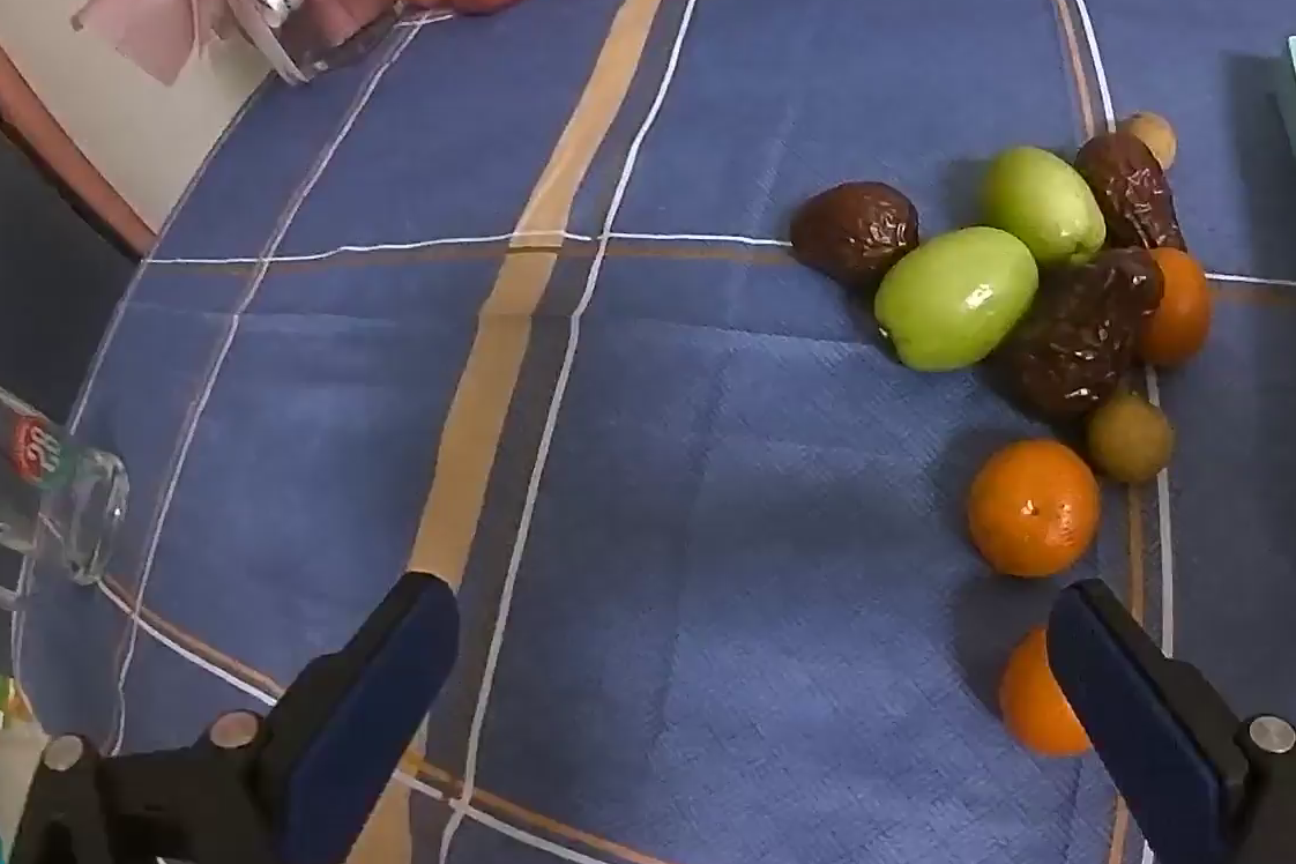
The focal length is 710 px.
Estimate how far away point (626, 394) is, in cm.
23.7
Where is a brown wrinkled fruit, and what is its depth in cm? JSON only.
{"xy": [853, 232], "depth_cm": 21.8}
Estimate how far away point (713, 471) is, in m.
0.216
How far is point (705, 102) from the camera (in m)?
0.302
